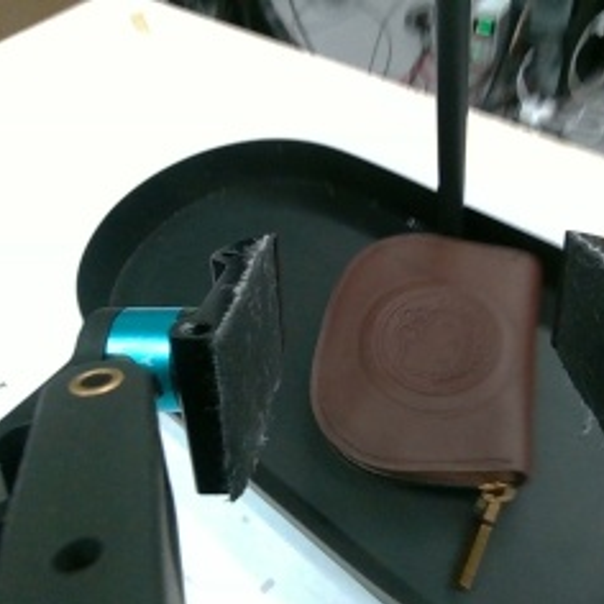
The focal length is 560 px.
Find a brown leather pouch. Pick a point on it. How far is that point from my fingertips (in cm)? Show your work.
Where the fingertips would meet: pixel (419, 339), depth ≈ 11.2 cm
Brown leather pouch: pixel (423, 364), depth ≈ 20.9 cm
Ahead = object depth − fingertip depth = 20.9 − 11.2 = 9.7 cm
Right of the fingertips ≈ 0.9 cm
Down from the fingertips ≈ 1.5 cm
Total distance = √(ahead² + right² + down²) = √(9.7² + 0.9² + 1.5²) = 9.9 cm
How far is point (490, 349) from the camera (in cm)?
21.0
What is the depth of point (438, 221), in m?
0.258
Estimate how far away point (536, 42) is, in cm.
140.0
